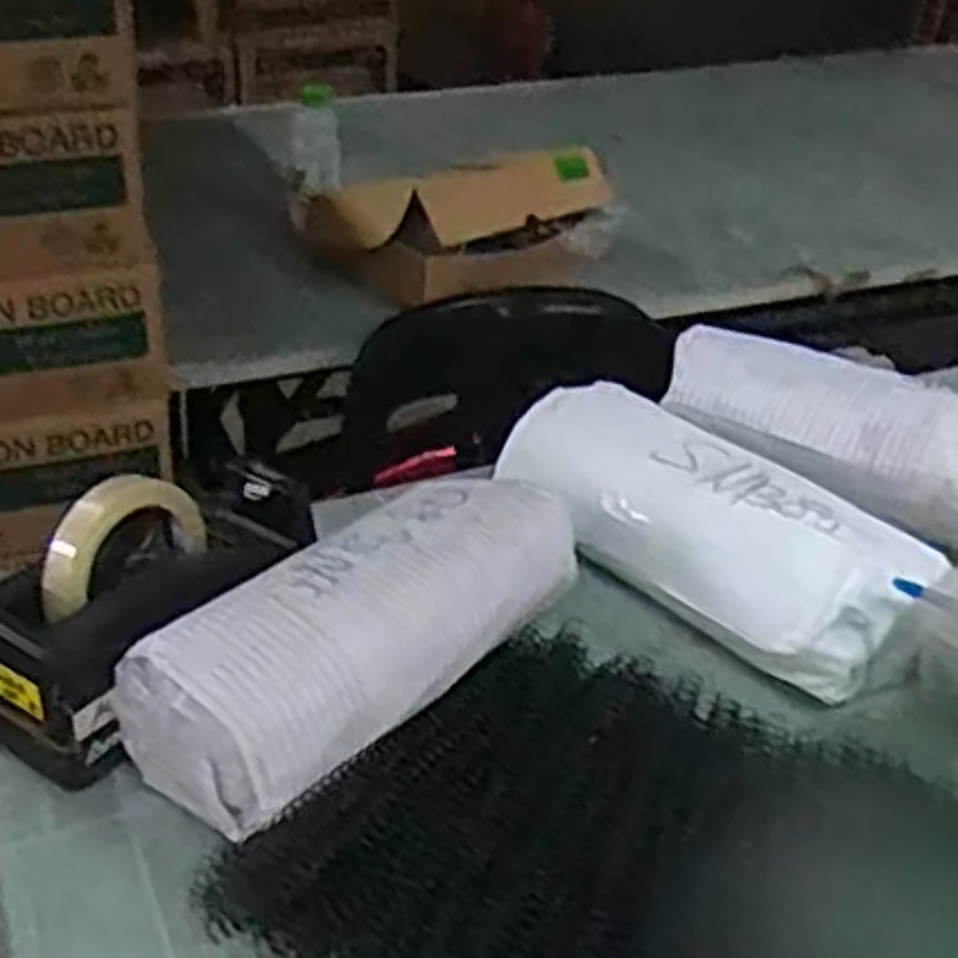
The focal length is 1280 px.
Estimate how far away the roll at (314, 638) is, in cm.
69.9
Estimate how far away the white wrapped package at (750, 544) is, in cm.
78.6
